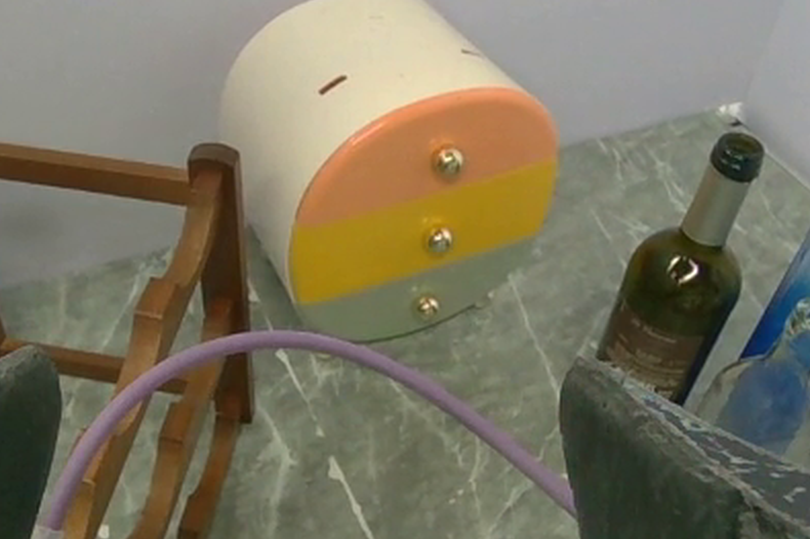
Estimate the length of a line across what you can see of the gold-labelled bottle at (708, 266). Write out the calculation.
True size ≈ 6.7 cm
Edges: (649, 236), (742, 284)
Size in pixels = √((742 - 649)² + (284 - 236)²) = 105 px
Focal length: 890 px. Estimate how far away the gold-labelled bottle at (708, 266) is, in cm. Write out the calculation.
Depth = focal length × true size / size in pixels = 890 × 6.7 / 105 = 56.8 cm
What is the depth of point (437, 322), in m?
0.776
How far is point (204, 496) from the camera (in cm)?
63.2
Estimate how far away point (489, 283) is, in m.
0.759
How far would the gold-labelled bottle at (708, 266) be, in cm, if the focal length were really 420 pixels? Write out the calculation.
Depth = focal length × true size / size in pixels = 420 × 6.7 / 105 = 26.8 cm
